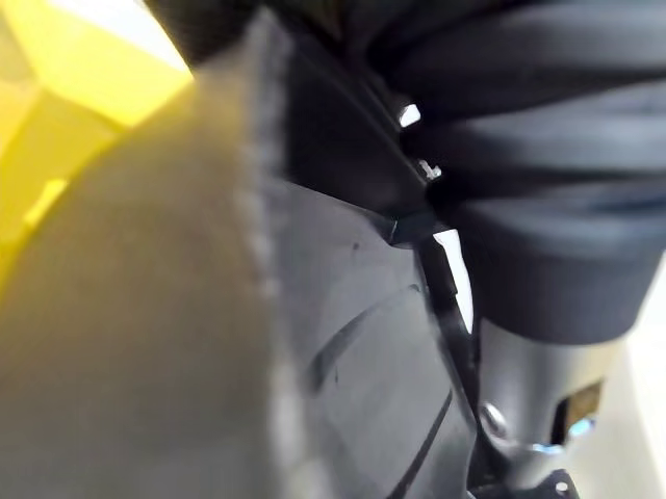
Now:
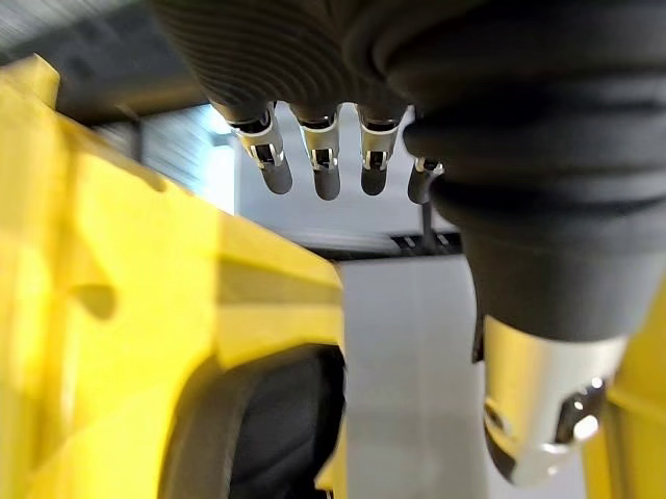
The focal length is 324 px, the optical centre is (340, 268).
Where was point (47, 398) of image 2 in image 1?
out of view
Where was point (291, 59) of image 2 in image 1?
moved
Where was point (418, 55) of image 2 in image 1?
on the gripper
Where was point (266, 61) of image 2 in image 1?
moved
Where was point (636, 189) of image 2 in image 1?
moved
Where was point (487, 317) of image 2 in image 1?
on the gripper
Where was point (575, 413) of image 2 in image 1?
on the gripper
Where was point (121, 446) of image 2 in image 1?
out of view
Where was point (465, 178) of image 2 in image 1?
on the gripper
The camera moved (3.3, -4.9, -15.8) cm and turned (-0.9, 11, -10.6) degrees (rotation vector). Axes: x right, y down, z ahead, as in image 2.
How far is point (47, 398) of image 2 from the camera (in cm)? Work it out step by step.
Same point in image 1: out of view, so can't triangulate
Estimated depth ≈ 8.2 cm
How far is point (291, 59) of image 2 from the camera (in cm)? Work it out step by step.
Same point in image 1: it moved, so can't triangulate
Estimated depth ≈ 7.8 cm
